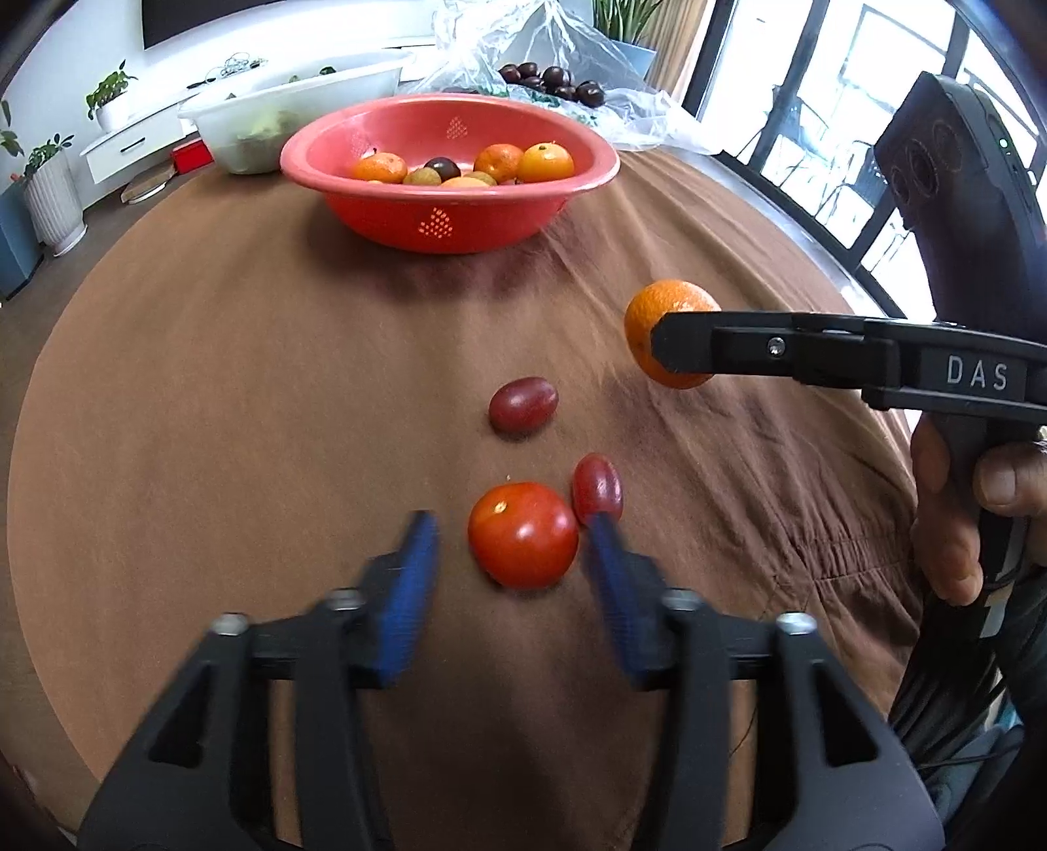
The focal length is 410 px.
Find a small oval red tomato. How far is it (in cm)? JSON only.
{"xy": [521, 527], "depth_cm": 11.1}
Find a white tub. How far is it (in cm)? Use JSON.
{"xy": [248, 128], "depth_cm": 19.7}
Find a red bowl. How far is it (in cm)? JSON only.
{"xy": [430, 220], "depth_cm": 16.5}
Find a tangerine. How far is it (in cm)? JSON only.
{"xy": [663, 296], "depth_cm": 12.4}
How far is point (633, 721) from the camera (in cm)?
10.1
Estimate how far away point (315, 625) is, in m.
0.065
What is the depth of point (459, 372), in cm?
16.4
